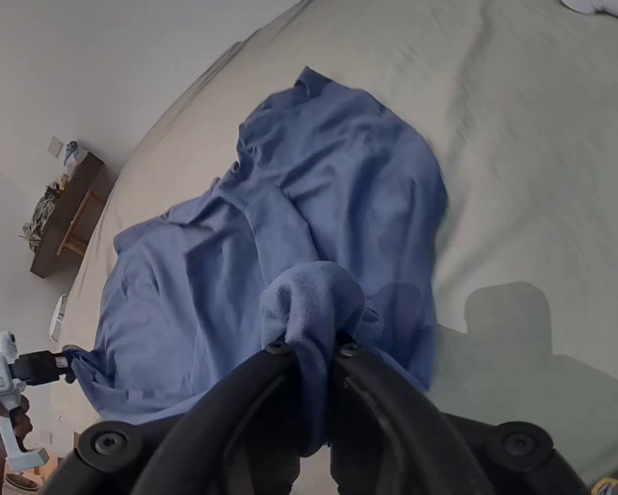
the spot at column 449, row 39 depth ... 248 mm
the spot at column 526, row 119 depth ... 161 mm
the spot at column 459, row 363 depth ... 136 mm
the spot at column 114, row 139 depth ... 1384 mm
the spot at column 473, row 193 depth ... 171 mm
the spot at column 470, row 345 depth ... 136 mm
